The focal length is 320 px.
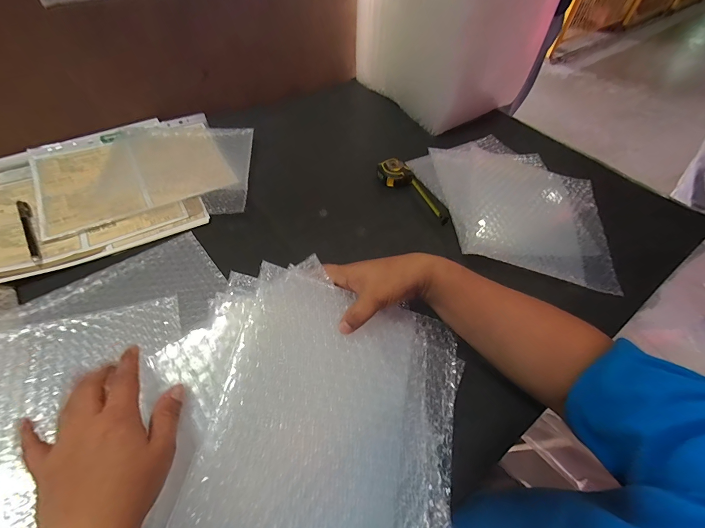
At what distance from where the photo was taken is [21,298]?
425 mm

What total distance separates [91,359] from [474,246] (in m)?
0.494

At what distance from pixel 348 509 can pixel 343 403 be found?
3.24 inches

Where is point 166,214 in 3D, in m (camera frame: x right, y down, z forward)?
(-0.305, -0.081, 0.528)

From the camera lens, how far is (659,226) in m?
0.592

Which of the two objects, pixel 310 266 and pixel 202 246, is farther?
pixel 202 246

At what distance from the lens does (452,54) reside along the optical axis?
1.994ft

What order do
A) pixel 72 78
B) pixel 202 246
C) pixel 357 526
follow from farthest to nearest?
pixel 72 78, pixel 202 246, pixel 357 526

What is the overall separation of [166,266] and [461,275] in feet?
1.301

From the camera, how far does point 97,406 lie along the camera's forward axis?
24.6 cm

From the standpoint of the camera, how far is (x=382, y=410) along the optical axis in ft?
1.041

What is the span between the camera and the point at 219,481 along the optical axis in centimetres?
24.9

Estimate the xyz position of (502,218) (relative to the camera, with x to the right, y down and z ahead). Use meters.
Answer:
(0.231, -0.070, 0.497)

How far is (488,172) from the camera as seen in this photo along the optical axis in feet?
1.812

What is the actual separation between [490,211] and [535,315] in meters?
0.229

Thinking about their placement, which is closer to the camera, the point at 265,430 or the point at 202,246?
the point at 265,430

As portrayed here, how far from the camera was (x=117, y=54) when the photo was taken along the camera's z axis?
570 mm

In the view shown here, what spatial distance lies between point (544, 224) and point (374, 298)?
36.1 centimetres

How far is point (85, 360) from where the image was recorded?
0.360m

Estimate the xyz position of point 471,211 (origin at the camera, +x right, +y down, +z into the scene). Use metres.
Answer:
(0.184, -0.081, 0.501)

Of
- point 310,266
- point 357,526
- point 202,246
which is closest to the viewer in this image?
point 357,526

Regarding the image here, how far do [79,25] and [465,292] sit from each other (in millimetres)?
716

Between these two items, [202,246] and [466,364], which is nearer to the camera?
[466,364]
